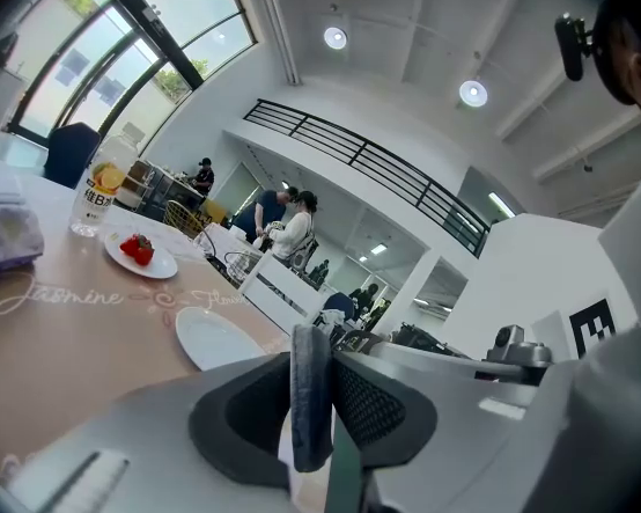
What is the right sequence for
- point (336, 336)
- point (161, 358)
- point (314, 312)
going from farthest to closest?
point (336, 336)
point (314, 312)
point (161, 358)

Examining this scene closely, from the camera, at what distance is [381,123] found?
317.4cm

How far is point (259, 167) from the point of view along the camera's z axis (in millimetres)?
4667

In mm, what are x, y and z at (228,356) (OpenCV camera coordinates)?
(-123, 133, 195)

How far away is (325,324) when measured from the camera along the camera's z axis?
6.635 feet

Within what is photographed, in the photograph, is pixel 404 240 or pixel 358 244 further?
pixel 358 244

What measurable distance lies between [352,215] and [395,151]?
1.668m

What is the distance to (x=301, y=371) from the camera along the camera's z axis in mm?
83

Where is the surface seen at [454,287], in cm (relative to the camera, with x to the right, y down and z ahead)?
(289.4, 63.2, 325.0)

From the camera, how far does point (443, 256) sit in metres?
2.705

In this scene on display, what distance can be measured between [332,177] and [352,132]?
123.6 cm

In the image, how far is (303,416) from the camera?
0.071 m

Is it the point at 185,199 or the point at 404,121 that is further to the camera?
the point at 404,121

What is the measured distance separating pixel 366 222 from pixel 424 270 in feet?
5.677

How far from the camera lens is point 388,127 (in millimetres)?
3152

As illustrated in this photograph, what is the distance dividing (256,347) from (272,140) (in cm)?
398.8

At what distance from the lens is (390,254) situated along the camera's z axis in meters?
4.318

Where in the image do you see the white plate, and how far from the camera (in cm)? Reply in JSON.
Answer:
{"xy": [211, 338], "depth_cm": 20.5}

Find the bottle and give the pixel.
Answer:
[93, 196]
